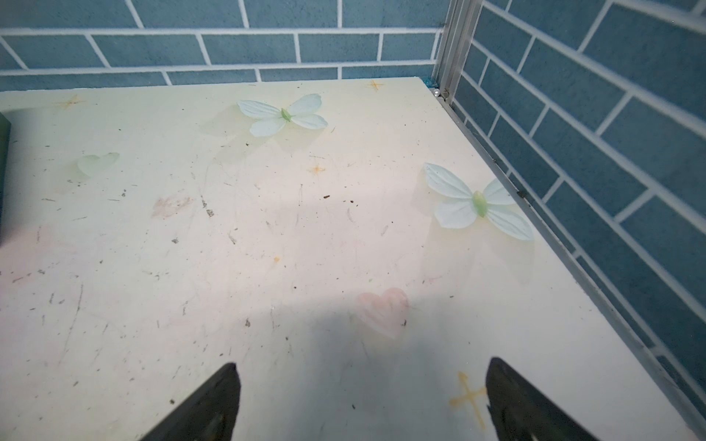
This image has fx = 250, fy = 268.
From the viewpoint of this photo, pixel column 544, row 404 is 7.1 cm away.
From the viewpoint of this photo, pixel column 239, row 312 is 16.5 cm away.
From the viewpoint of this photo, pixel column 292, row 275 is 18.3 cm away.
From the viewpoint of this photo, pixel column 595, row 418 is 14.2 cm away.
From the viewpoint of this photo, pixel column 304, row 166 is 25.8 cm away.
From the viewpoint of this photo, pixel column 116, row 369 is 14.2 cm away.
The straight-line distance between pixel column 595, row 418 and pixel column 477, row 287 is 8.8 cm.
